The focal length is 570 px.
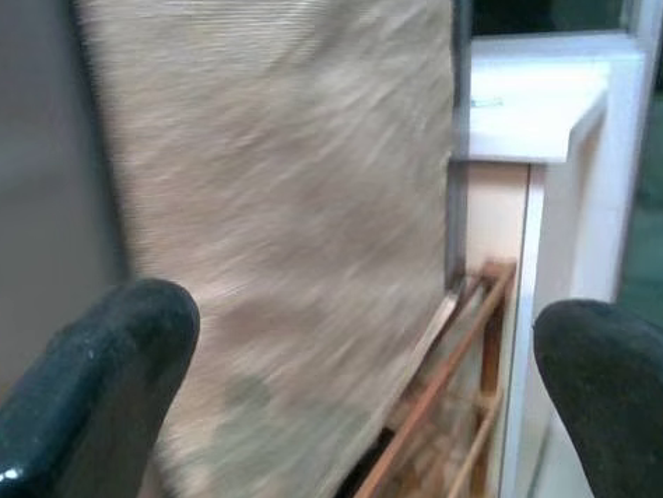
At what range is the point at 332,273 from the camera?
328mm

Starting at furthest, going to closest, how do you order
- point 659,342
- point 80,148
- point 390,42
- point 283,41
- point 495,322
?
point 495,322 > point 390,42 > point 283,41 > point 80,148 > point 659,342

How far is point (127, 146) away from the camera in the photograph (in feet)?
0.689

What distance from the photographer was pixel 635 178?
3.631 ft

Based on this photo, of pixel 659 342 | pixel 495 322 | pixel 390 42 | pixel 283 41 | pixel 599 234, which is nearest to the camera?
pixel 659 342

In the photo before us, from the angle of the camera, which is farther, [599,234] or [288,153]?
[599,234]

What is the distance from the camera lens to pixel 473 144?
659 mm

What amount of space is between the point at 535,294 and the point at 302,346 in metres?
0.512

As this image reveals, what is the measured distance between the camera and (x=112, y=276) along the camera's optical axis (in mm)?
221

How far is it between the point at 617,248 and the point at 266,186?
3.313 ft

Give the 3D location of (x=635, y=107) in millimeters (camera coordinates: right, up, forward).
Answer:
(530, 247, 1008)

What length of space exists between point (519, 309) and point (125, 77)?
0.626m

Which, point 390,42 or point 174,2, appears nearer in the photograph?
point 174,2

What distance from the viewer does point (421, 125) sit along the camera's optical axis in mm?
440

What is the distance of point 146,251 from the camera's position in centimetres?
22.3

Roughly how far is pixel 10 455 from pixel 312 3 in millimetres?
272

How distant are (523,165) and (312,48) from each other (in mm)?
429

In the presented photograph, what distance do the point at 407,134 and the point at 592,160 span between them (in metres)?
0.769

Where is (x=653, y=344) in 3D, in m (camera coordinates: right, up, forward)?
(0.042, -0.013, 0.075)

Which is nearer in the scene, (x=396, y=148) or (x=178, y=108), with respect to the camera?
(x=178, y=108)

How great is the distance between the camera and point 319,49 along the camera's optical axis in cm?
29.7

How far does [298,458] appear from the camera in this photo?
1.027 feet

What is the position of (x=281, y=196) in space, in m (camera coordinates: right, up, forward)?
(-0.025, 0.025, 0.280)
